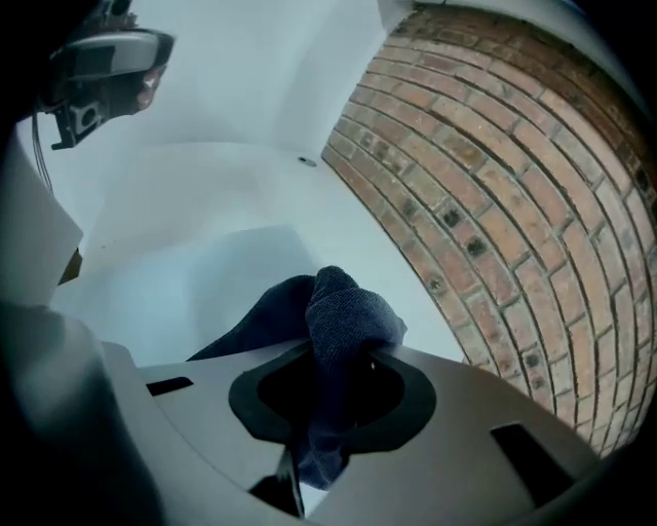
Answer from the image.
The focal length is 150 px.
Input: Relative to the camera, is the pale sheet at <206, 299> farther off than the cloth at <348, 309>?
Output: yep
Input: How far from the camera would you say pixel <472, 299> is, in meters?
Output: 0.256
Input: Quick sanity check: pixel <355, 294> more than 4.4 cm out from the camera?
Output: yep
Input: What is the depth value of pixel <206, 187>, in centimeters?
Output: 23.1
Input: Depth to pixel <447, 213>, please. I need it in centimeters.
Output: 27.7
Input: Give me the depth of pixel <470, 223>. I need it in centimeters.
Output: 24.3
